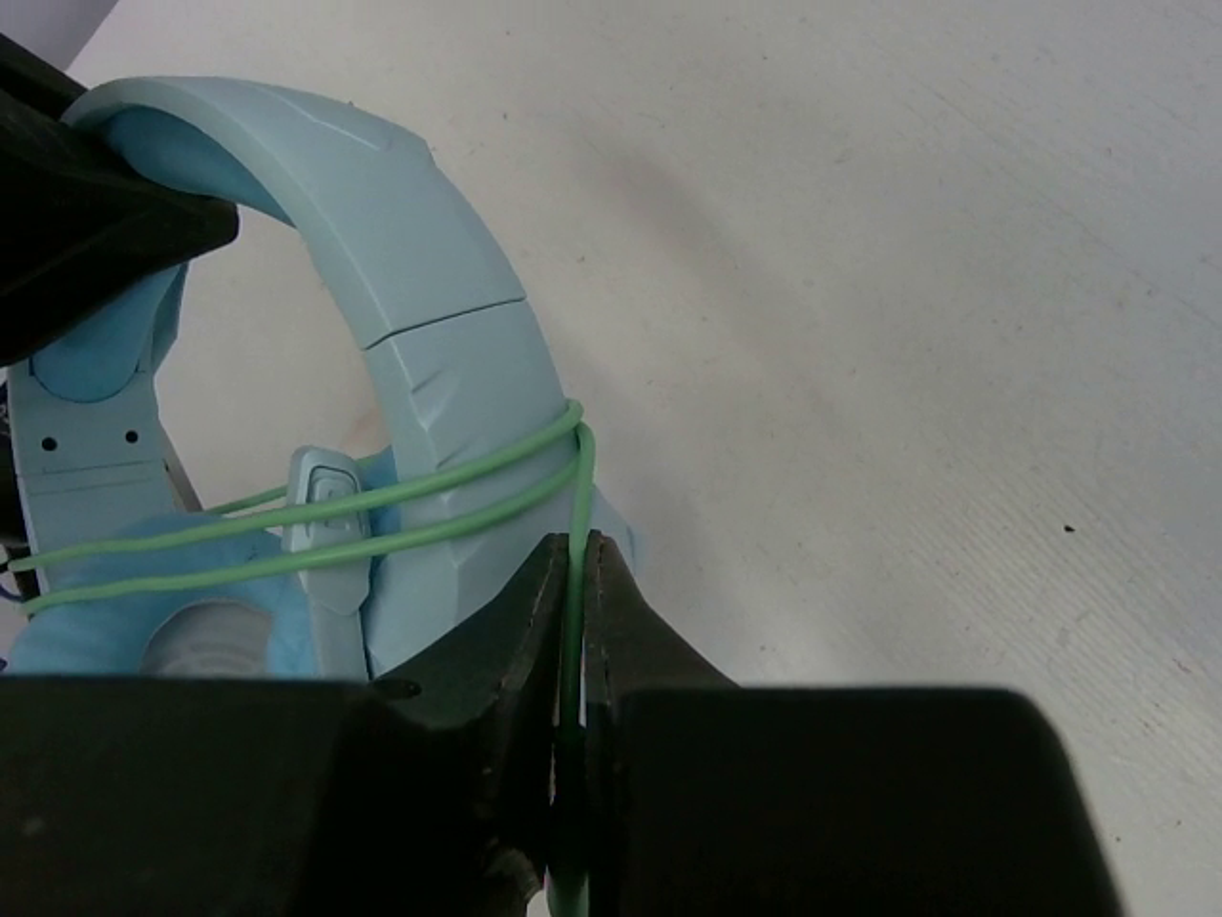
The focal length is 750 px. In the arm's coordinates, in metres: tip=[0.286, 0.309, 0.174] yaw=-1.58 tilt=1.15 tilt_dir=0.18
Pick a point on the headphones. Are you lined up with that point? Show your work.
Headphones: pixel (159, 587)
Where the gripper would land if lowered straight down: (749, 596)
Gap right in the picture ~ -0.135 m
Gap up in the picture ~ -0.004 m
Picture right, in the arm's axes = (cos(yaw), sin(yaw)) = (cos(-1.58), sin(-1.58)) = (-0.009, -1.000)
Picture up, in the arm's axes = (-sin(yaw), cos(yaw)) = (1.000, -0.009)
Move = gap right * picture right + gap up * picture up = -0.135 * (-0.009, -1.000) + (-0.004) * (1.000, -0.009) = (-0.003, 0.135) m
New position = tip + move = (0.286, 0.309) + (-0.003, 0.135) = (0.283, 0.444) m
Distance to move = sqrt((-0.003)**2 + 0.135**2) = 0.135 m
Lined up (within 0.02 m)? 0.135 >= 0.02, so no
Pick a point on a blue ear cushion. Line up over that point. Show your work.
Blue ear cushion: pixel (83, 639)
Where the gripper would land if lowered straight down: (749, 596)
Gap right in the picture ~ -0.154 m
Gap up in the picture ~ -0.018 m
Picture right, in the arm's axes = (cos(yaw), sin(yaw)) = (cos(-1.58), sin(-1.58)) = (-0.009, -1.000)
Picture up, in the arm's axes = (-sin(yaw), cos(yaw)) = (1.000, -0.009)
Move = gap right * picture right + gap up * picture up = -0.154 * (-0.009, -1.000) + (-0.018) * (1.000, -0.009) = (-0.017, 0.154) m
New position = tip + move = (0.286, 0.309) + (-0.017, 0.154) = (0.269, 0.463) m
Distance to move = sqrt((-0.017)**2 + 0.154**2) = 0.155 m
Already lined up (within 0.02 m)? 0.155 >= 0.02, so no
